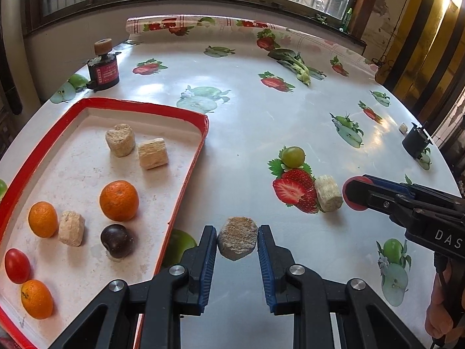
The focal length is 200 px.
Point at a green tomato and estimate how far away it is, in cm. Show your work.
Location: (292, 157)
Edge pixels: (291, 168), (294, 146)
Span in the image = sqrt((294 - 291)^2 + (168 - 146)^2) = 22 px
True span ≈ 2.6 cm
Depth = focal length * true span / span in the image = 200 * 2.6 / 22 = 23.6 cm
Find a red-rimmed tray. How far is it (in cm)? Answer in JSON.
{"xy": [67, 170], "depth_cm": 18.0}
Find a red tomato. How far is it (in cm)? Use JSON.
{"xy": [353, 206], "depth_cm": 15.5}
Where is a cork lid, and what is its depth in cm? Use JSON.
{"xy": [104, 46], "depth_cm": 23.3}
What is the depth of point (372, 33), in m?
0.910
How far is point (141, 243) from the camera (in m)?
0.156
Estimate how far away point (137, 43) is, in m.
0.435
